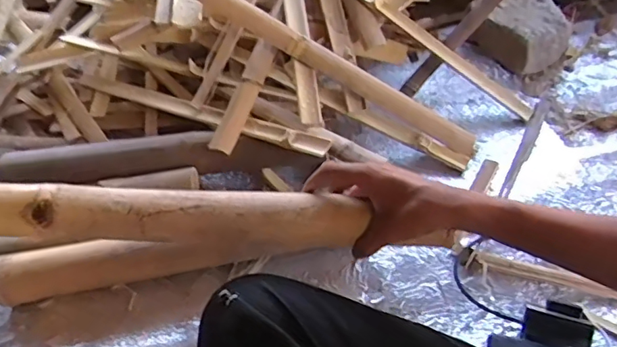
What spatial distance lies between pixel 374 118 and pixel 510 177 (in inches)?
9.38

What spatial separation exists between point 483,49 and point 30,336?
3.063 feet

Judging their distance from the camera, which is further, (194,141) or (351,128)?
(351,128)

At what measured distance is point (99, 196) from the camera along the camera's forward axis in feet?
1.797

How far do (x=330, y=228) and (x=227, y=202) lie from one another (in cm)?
11.4

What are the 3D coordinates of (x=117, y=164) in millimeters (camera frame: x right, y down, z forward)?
(-300, -14, 818)

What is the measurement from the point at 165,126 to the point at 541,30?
2.351ft

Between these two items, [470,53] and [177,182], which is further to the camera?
[470,53]

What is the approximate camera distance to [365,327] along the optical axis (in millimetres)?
525

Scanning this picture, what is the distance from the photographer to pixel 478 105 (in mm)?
965

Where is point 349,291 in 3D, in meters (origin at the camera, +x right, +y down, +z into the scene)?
(0.057, 0.166, 0.736)

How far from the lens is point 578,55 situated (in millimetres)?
1042

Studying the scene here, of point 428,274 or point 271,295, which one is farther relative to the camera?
point 428,274

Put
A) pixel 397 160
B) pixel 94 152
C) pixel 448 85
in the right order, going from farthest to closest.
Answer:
pixel 448 85, pixel 397 160, pixel 94 152

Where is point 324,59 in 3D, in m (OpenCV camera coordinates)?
(0.025, -0.185, 0.856)

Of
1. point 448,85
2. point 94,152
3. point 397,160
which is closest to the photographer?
point 94,152

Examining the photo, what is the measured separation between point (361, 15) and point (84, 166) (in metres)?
0.539

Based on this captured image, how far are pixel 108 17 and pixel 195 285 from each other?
54.3 cm

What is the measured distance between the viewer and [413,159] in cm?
88.6

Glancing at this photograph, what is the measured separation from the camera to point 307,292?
1.789ft

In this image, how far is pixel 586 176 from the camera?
0.837m

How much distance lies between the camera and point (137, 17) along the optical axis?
957mm

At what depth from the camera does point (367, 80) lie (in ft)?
2.855
